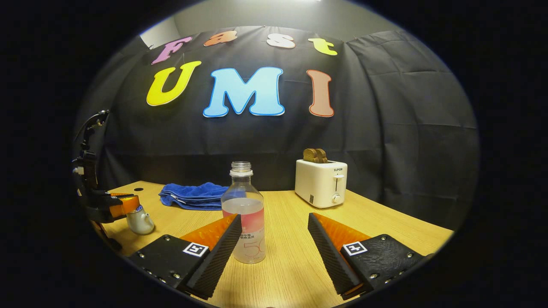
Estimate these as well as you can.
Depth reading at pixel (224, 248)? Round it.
About 3 inches.
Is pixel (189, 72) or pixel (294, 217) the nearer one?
Pixel (294, 217).
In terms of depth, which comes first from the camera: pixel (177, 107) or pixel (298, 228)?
Pixel (298, 228).
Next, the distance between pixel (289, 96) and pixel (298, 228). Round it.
About 24 inches.
